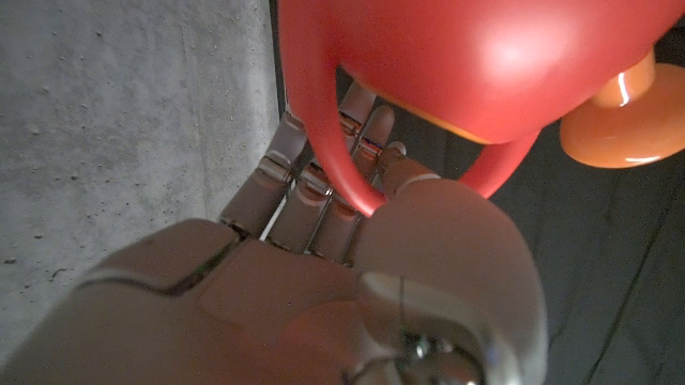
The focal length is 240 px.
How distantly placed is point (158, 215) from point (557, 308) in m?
0.803

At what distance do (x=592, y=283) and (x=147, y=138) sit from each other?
2.776 ft

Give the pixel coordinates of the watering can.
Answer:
(471, 64)

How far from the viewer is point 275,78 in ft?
1.868

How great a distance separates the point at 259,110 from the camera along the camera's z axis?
1.835ft

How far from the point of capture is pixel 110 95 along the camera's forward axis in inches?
11.70

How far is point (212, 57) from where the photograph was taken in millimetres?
427

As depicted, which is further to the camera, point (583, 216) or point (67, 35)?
point (583, 216)

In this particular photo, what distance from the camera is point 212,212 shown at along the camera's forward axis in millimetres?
465

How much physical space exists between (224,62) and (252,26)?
115 millimetres

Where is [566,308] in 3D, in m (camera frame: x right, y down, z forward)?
(0.484, 0.219, 0.523)

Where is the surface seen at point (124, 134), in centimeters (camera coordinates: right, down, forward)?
(-29.6, -8.2, 31.7)

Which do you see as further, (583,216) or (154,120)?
(583,216)

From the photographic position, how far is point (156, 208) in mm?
368

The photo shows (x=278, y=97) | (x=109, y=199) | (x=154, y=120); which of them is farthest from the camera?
(x=278, y=97)

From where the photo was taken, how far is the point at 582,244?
0.475 m

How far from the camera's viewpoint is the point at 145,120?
0.338 metres

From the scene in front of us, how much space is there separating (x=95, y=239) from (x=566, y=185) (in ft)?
2.481
